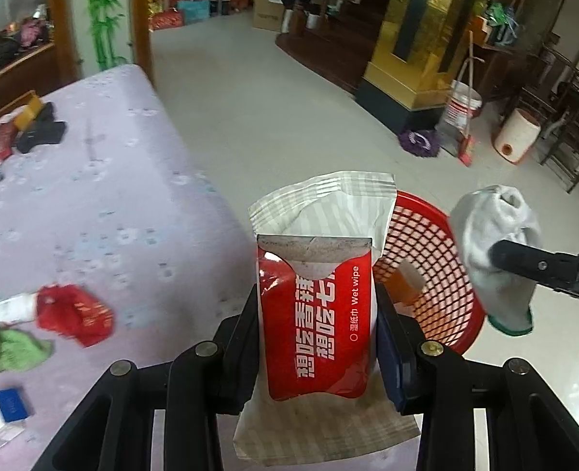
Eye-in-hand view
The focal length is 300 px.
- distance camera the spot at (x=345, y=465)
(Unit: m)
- approximately 0.18 metres
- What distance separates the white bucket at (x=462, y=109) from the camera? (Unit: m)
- approximately 1.71 metres
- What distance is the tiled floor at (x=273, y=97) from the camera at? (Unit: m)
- approximately 1.91 metres
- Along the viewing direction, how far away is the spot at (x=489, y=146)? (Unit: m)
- approximately 1.94 metres
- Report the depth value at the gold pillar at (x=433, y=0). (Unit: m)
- approximately 1.11 metres
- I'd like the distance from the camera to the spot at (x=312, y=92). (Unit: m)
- approximately 2.01 metres
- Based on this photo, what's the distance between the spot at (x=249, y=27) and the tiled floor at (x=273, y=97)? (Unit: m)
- approximately 1.81 metres
